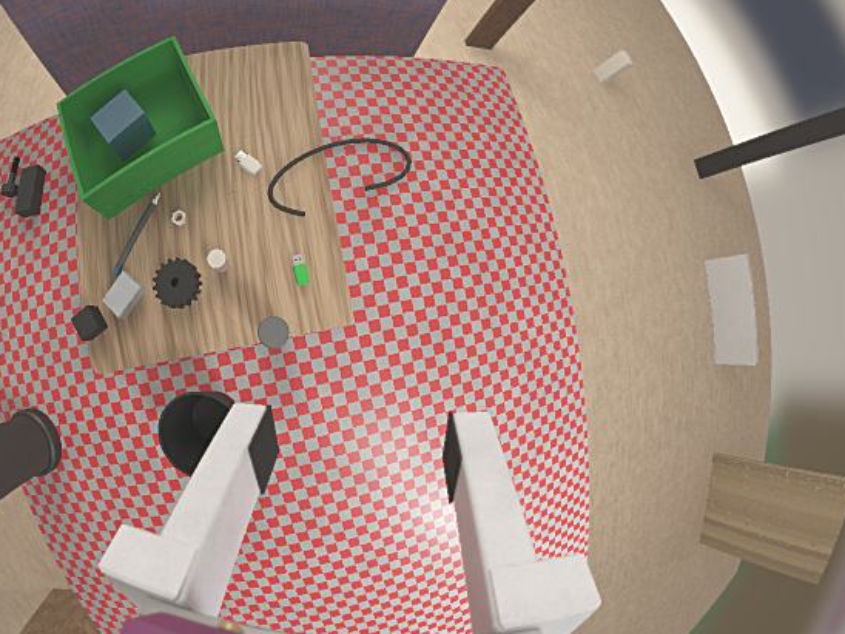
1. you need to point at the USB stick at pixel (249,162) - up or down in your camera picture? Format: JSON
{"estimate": "up"}
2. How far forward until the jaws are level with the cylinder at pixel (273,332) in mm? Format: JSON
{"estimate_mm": 193}
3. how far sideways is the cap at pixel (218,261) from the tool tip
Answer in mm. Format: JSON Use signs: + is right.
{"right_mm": -176}
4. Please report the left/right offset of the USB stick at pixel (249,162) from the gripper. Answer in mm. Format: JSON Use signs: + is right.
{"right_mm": -163}
